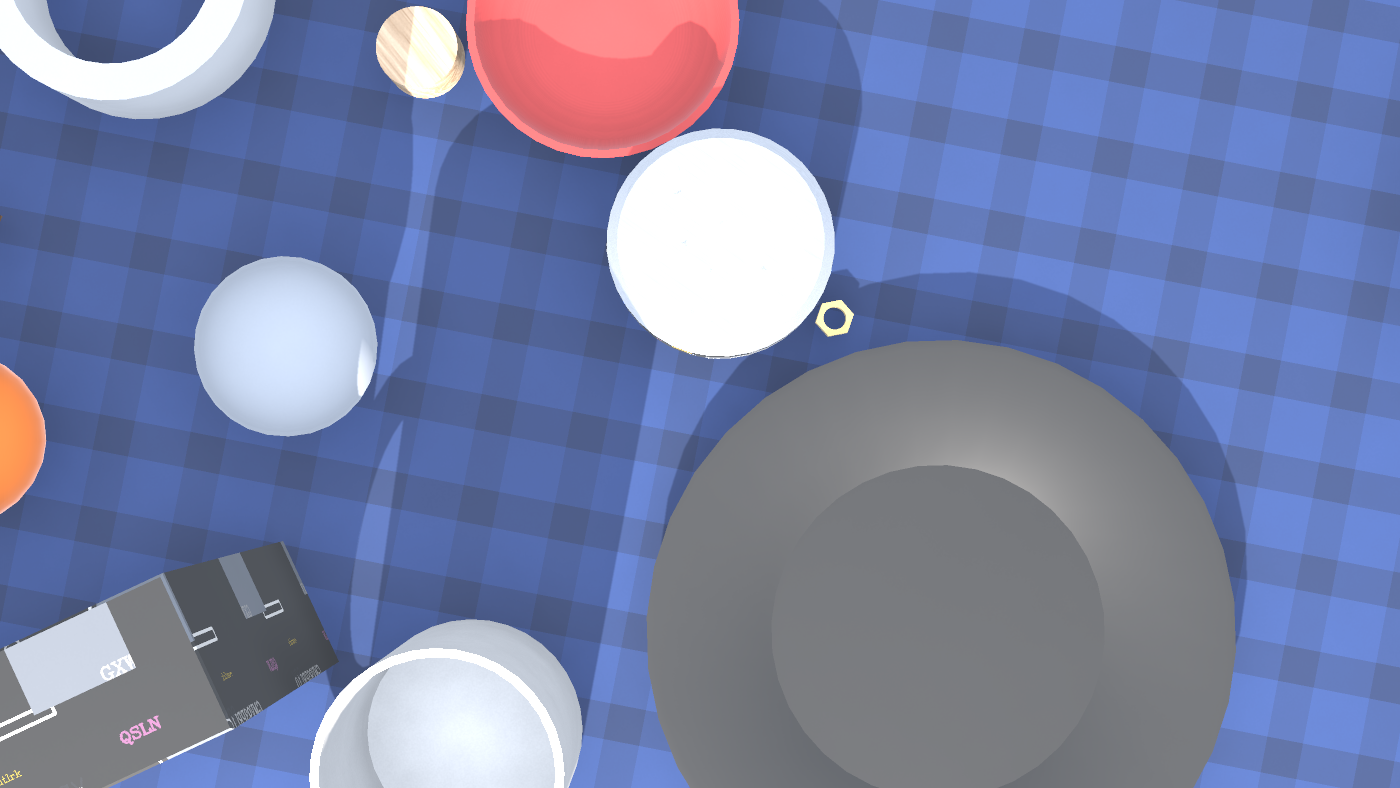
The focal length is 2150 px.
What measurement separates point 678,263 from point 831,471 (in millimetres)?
101

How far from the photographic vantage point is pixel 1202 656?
2.675ft

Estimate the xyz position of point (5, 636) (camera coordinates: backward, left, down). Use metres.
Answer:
(-0.829, 0.268, 0.093)

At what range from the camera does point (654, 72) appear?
828 millimetres

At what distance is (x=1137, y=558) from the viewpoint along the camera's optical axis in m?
0.819

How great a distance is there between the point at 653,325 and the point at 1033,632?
0.188 meters

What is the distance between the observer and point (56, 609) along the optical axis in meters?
0.829

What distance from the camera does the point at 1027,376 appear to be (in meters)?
0.817

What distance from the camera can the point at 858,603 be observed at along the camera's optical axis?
82.5 cm

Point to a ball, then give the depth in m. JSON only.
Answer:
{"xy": [285, 346], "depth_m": 0.765}

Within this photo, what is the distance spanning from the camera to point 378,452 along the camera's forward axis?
2.724 feet

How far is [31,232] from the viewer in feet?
2.729

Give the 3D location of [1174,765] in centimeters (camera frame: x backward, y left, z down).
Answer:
(-81.4, -18.0, 14.1)

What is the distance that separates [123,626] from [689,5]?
0.332 metres

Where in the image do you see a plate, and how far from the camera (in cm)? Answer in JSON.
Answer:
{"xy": [941, 587], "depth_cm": 82.5}

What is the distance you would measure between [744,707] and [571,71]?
0.829ft
